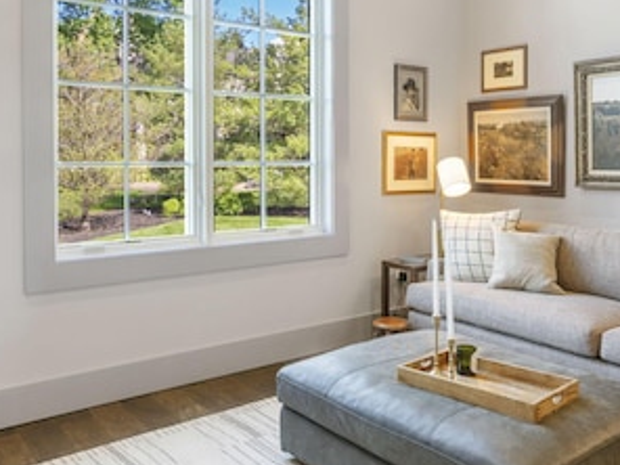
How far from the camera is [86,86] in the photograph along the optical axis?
3286 millimetres

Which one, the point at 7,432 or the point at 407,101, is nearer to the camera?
the point at 7,432

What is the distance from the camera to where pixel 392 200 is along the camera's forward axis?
462cm

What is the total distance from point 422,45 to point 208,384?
2835 millimetres

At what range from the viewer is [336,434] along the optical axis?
2502 mm

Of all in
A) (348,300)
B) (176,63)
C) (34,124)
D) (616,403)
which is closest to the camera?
(616,403)

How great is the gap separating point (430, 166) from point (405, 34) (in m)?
1.02

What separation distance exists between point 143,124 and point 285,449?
74.9 inches

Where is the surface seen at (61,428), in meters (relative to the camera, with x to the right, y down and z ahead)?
(-1.20, 0.93, 3.15)

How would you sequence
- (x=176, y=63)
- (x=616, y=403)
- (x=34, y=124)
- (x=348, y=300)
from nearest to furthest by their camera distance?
1. (x=616, y=403)
2. (x=34, y=124)
3. (x=176, y=63)
4. (x=348, y=300)

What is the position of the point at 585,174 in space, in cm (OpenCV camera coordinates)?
(185, -40, 418)

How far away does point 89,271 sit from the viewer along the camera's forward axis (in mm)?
3284

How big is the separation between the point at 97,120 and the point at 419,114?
2398mm

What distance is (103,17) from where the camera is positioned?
3.31 metres

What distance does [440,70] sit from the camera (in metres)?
4.74

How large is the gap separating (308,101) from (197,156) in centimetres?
94

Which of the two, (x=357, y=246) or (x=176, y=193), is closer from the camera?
(x=176, y=193)

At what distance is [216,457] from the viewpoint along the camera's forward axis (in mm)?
2831

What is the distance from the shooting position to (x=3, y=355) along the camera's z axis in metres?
3.10

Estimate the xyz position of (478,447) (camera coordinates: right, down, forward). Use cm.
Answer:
(51, 64, 199)

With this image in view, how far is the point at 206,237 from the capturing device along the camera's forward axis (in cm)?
377

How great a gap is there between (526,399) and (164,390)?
2.13 m

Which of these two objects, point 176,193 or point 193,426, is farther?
point 176,193
